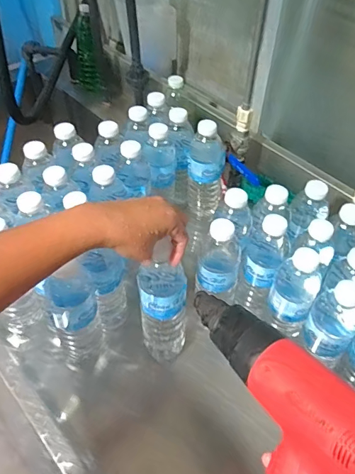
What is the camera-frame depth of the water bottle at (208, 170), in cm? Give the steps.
Opposite edges: (208, 119), (202, 222)
Physical size parallel to the image plane ≈ 18.9 cm
Size in the image = √((208 - 202)² + (222 - 119)²) = 103 px
Focal length ≈ 400 px
Distance from the camera = focal length · physical size / size in the image = 400 · 18.9 / 103 = 73.4 cm
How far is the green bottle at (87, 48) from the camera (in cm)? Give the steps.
Opposite edges: (80, 3), (98, 95)
Physical size parallel to the image plane ≈ 24.3 cm
Size in the image = √((98 - 80)² + (95 - 3)²) = 94 px
Distance from the camera = focal length · physical size / size in the image = 400 · 24.3 / 94 = 103.4 cm
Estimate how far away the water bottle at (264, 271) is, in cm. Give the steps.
Opposite edges: (280, 215), (243, 307)
Physical size parallel to the image plane ≈ 14.5 cm
Size in the image = √((280 - 243)² + (307 - 215)²) = 99 px
Distance from the camera = focal length · physical size / size in the image = 400 · 14.5 / 99 = 58.6 cm
